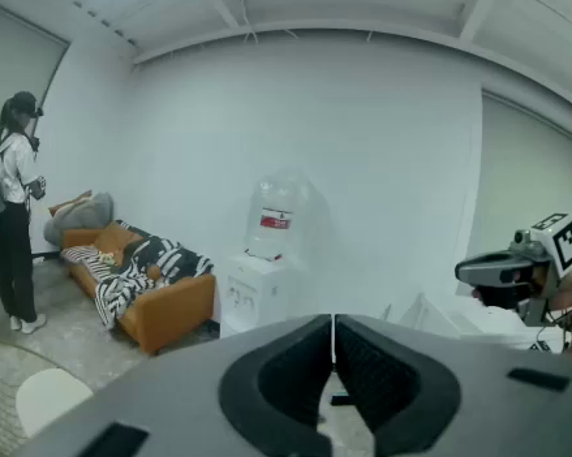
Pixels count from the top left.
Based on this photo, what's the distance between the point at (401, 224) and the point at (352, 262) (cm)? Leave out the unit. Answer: 41.9
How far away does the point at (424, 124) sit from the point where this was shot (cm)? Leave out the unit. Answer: 102.3
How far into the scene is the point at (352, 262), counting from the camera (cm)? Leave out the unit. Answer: 126.5
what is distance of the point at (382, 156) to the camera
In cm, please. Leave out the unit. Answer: 115.0
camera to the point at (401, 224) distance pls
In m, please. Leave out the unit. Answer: 1.129
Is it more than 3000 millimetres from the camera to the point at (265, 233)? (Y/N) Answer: N.
